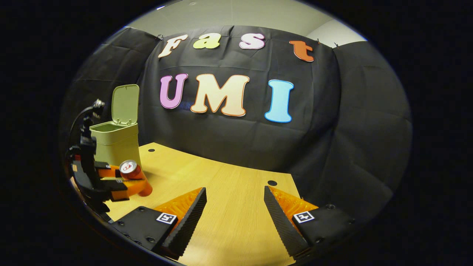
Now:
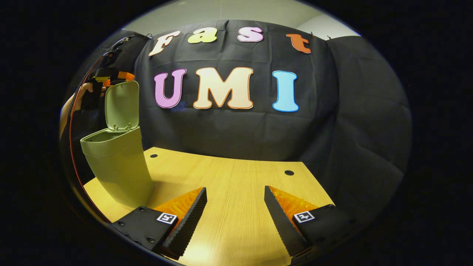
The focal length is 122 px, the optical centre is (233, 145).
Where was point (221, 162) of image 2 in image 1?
[209, 164]
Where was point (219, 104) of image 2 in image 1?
[214, 109]
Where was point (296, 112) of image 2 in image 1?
[288, 123]
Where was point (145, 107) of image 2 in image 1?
[150, 105]
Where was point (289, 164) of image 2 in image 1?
[277, 174]
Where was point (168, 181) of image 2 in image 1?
[156, 174]
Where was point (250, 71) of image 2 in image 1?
[247, 79]
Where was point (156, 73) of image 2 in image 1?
[162, 75]
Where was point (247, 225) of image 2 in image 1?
[206, 222]
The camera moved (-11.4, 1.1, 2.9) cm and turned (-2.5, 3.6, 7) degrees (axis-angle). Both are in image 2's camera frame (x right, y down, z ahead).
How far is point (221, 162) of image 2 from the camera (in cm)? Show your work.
Same point in image 1: (209, 164)
Lens distortion: small
With the camera's turn undone = (209, 164) rotated by (2.5, -3.6, -7) degrees = (203, 162)
Parallax in x = 203 − 221 = -18 px
Pixels from centre = 203 − 233 = -30 px
Depth = (focal length × move right − pixels from centre × move ahead) ÷ parallax = (122 × (-11.4) − (-30) × 2.9) ÷ (-18) = (-1390.8 − (-87)) ÷ (-18) = -1303.8 ÷ (-18) = 72.4 cm
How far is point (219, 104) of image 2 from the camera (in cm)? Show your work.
Same point in image 1: (214, 109)
Lens distortion: too large to triangulate
Estimated depth ≈ 67.4 cm
